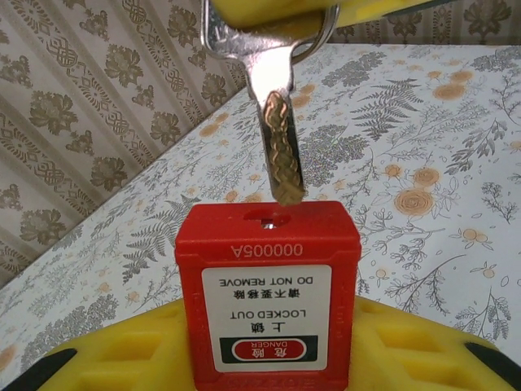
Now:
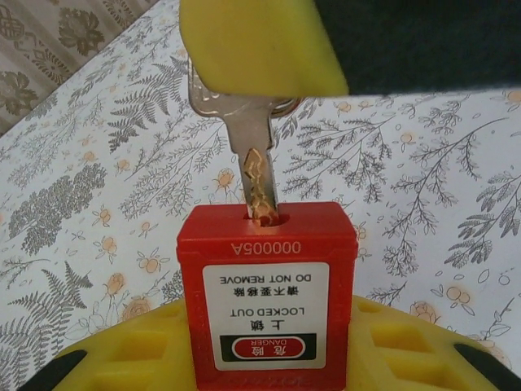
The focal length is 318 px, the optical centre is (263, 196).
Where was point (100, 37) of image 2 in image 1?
[124, 176]
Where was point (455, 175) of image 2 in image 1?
[426, 310]
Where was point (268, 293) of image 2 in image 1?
moved
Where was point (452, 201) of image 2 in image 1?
hidden
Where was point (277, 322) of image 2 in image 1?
moved
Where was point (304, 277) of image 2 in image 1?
moved
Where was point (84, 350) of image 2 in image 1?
on the gripper
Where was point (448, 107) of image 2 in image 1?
[415, 244]
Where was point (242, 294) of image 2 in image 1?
moved
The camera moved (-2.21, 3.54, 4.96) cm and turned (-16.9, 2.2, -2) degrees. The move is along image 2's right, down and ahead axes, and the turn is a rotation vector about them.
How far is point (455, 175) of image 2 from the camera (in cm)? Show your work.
Match in image 1: (426, 310)
Lens distortion: small
With the camera's turn undone = (426, 310) rotated by (16.9, -2.2, 2) degrees = (400, 215)
Shift in x = 400 - 455 = -55 px
Pixels from centre = 400 - 263 = 137 px
Depth = (focal length × move right - pixels from centre × move ahead) / shift = (318 × (-2.21) - 137 × 4.96) / (-55) = (-702.78 - 679.52) / (-55) = -1382.3 / (-55) = 25.1 cm
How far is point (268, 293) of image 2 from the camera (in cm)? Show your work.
Match in image 1: it moved, so can't triangulate
Estimated depth ≈ 6.8 cm
